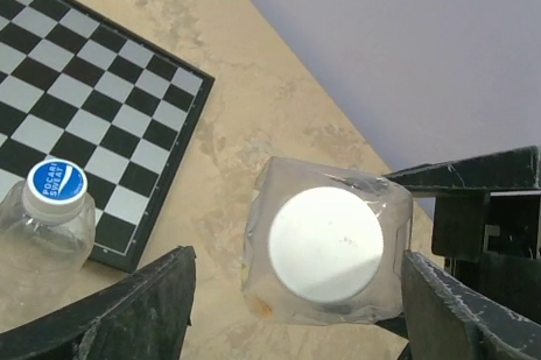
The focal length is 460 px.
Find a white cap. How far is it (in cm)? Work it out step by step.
Position in the image: (327, 244)
Endpoints: (325, 186), (325, 303)
Size in pixels = 303 - 186 = 117 px
Physical size: about 3.9 cm
Distance = focal length * physical size / size in pixels = 460 * 3.9 / 117 = 15.3 cm
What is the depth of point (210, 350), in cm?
46.2
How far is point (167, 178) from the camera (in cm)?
51.5
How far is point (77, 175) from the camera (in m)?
0.26
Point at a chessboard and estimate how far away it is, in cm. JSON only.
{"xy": [47, 79], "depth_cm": 49.1}
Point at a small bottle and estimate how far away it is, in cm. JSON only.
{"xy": [41, 226], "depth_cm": 26.0}
